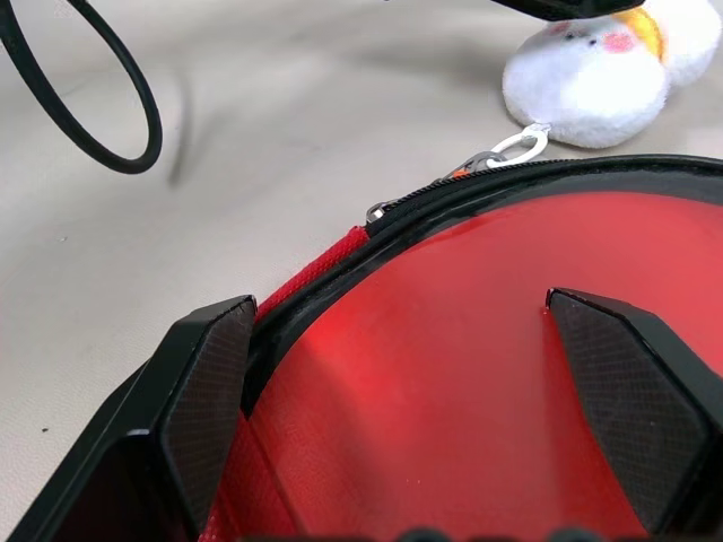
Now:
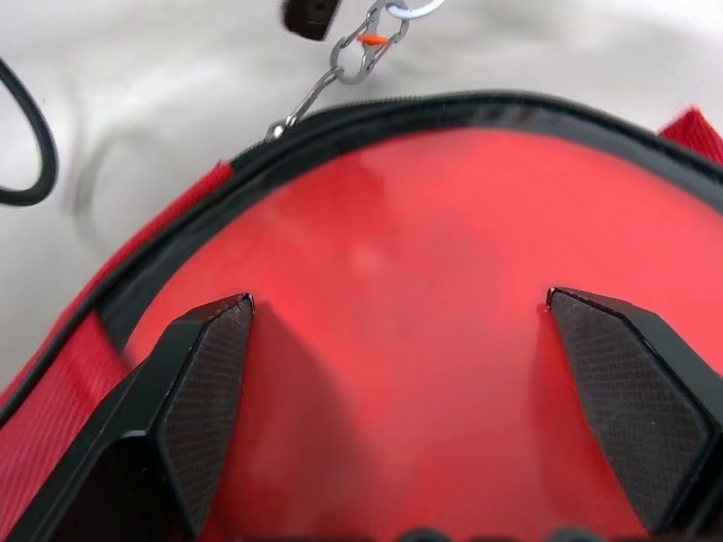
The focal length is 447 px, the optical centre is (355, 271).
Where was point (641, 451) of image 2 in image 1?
on the gripper
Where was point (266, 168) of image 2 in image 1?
[405, 225]
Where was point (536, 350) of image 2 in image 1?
moved
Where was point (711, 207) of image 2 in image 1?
out of view
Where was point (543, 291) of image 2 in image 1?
moved
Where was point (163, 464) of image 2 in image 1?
on the gripper
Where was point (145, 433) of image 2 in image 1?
on the gripper
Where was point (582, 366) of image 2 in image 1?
on the gripper
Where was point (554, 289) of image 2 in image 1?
on the gripper
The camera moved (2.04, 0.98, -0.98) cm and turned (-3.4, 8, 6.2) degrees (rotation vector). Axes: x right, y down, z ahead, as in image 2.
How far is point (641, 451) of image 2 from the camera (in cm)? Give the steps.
Match in image 1: it moves with the camera, so can't triangulate
Depth ≈ 7.0 cm
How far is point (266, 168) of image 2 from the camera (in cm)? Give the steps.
Match in image 1: (405, 225)
Lens distortion: small
Without the rotation = (405, 225) rotated by (3.4, -8, -6.2) degrees = (336, 197)
Disparity in x = 336 − 266 = 70 px
Pixels from centre = 336 − 355 = -19 px
Depth = (focal length × move right − pixels from centre × move ahead) ÷ disparity = (447 × 2.04 − (-19) × (-0.98)) ÷ 70 = (911.88 − 18.62) ÷ 70 = 893.26 ÷ 70 = 12.8 cm
